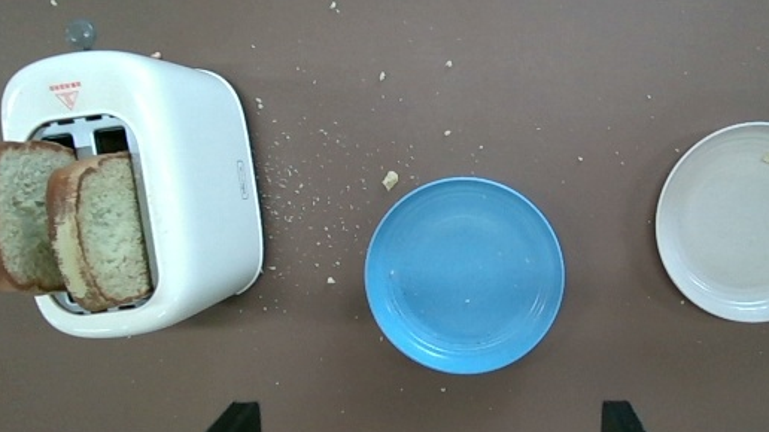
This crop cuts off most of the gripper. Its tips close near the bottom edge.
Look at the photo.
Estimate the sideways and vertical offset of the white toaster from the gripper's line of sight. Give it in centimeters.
Aiming the tool tip at the white toaster without moving forward requires 21.0 centimetres to the left and 4.5 centimetres up.
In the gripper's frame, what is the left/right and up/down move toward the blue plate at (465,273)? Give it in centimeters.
The in-plane displacement from the gripper axis to the blue plate at (465,273) amounts to 0.6 centimetres to the right and 5.4 centimetres down.
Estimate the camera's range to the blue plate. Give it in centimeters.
In camera coordinates, the blue plate has a depth of 58.9 centimetres.
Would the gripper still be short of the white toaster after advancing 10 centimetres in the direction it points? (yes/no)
yes
